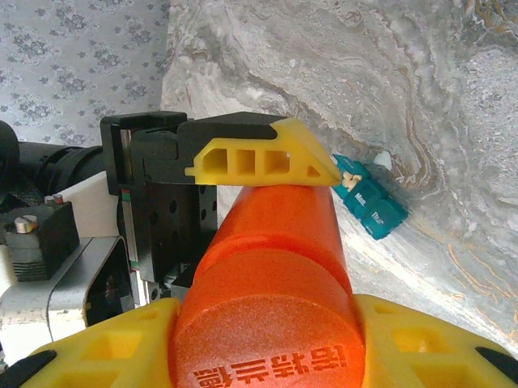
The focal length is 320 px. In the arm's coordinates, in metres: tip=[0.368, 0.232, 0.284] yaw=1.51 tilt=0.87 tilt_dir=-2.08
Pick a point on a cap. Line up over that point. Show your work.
Cap: pixel (267, 343)
Going straight down, the gripper lands at: (263, 313)
Offset right in the image ≈ 0.017 m
Offset up in the image ≈ 0.003 m
Image right, in the arm's axes = (cos(yaw), sin(yaw)) = (cos(1.51), sin(1.51)) = (0.061, 0.998)
Image up, in the arm's axes = (-sin(yaw), cos(yaw)) = (-0.998, 0.061)
Move = offset right × image right + offset up × image up = 0.017 × (0.061, 0.998) + 0.003 × (-0.998, 0.061) = (-0.002, 0.017) m
New position = tip + move = (0.368, 0.232) + (-0.002, 0.017) = (0.366, 0.249) m
Distance to move = √((-0.002)² + 0.017²) = 0.017 m
Lined up before moving (within 0.02 m)? 0.017 < 0.02, so yes
